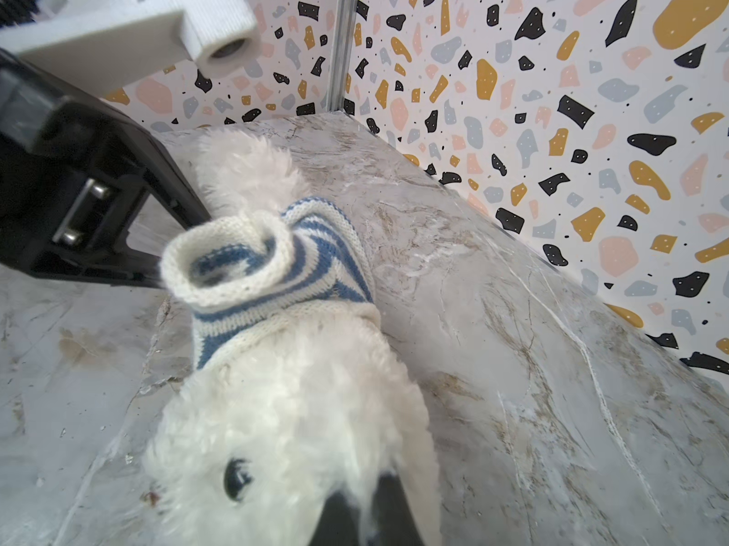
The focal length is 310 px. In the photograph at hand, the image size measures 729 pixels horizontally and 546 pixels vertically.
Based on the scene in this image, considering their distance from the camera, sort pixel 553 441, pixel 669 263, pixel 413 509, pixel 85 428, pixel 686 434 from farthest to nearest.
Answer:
1. pixel 669 263
2. pixel 686 434
3. pixel 553 441
4. pixel 85 428
5. pixel 413 509

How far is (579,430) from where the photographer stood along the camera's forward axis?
0.341m

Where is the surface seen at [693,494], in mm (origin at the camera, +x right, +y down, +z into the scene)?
(341, 215, 322)

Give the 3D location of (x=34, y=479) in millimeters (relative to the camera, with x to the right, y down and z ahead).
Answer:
(-236, 138, 223)

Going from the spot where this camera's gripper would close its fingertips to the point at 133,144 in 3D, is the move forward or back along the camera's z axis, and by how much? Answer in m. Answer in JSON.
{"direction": "forward", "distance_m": 0.028}

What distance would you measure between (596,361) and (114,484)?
0.530 m

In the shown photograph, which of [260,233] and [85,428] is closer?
[260,233]

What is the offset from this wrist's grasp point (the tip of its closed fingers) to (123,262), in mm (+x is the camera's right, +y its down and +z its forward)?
(-111, -54, 48)

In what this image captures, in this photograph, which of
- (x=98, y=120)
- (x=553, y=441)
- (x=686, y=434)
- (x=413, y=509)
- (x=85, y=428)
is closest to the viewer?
(x=413, y=509)

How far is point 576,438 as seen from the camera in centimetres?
33.3

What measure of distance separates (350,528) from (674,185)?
1.922 ft

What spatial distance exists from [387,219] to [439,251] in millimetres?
100

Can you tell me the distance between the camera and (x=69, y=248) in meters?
0.125

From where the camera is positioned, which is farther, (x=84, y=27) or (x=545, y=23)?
(x=545, y=23)

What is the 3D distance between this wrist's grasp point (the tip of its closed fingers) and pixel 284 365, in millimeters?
33

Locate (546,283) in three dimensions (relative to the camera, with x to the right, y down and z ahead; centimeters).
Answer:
(29.4, 1.6, 49.9)

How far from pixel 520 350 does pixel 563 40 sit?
43.4cm

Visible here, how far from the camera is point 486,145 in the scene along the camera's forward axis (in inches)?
23.07

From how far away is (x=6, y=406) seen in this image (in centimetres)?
24.6

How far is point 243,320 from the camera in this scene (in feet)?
0.362

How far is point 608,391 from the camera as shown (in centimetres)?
38.4

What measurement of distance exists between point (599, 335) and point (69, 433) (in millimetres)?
608

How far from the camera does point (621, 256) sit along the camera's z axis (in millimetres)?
493

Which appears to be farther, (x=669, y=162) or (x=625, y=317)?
(x=625, y=317)

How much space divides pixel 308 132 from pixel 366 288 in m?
0.602

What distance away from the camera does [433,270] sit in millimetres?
461

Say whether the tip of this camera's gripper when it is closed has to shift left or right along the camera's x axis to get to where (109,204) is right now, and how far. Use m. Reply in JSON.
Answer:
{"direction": "left", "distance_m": 0.106}
